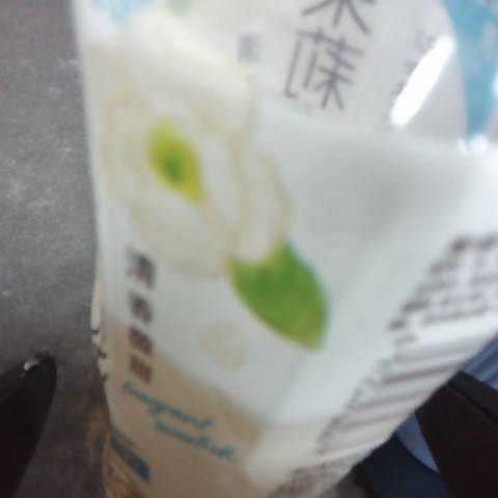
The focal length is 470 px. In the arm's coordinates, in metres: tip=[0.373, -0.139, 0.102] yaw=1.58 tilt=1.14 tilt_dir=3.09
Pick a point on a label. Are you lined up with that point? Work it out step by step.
Label: pixel (307, 260)
Where the gripper would land, going straight down: (236, 363)
Gap right in the image ≈ 0.006 m
Gap up in the image ≈ -0.010 m, after correcting for the viewing angle (in raw pixels, the point is above the landing spot)
Image right, in the arm's axes = (cos(yaw), sin(yaw)) = (cos(1.58), sin(1.58)) = (-0.009, 1.000)
Image up, in the arm's axes = (-sin(yaw), cos(yaw)) = (-1.000, -0.009)
Move = gap right * image right + gap up * image up = 0.006 * (-0.009, 1.000) + (-0.010) * (-1.000, -0.009) = (0.010, 0.006) m
Goal = tip + move = (0.373, -0.139) + (0.010, 0.006) = (0.383, -0.133) m
Distance to move = sqrt(0.010^2 + 0.006^2) = 0.012 m
Lined up (within 0.02 m)? 0.012 < 0.02, so yes
